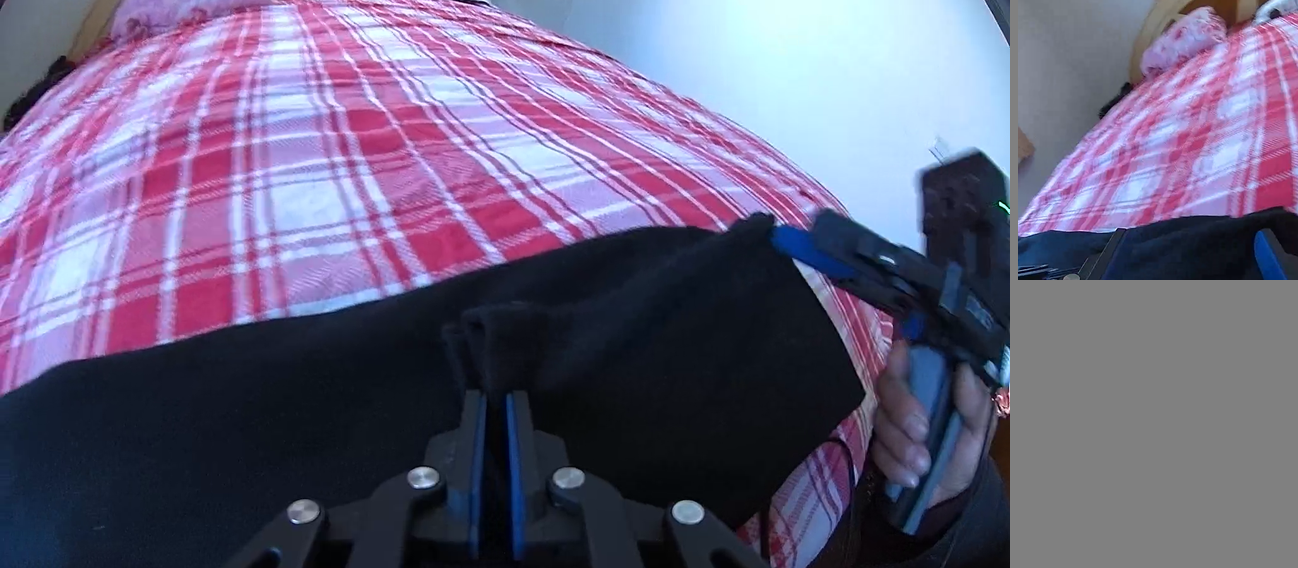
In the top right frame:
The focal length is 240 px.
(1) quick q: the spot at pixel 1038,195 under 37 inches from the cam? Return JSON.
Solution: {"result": true}
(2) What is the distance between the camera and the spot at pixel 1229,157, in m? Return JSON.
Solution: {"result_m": 0.260}
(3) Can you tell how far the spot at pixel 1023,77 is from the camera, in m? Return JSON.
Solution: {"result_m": 1.760}
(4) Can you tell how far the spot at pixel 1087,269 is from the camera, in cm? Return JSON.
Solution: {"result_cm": 8.1}
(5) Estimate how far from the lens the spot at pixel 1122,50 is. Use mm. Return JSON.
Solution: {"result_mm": 2014}
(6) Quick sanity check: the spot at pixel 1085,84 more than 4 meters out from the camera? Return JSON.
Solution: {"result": false}
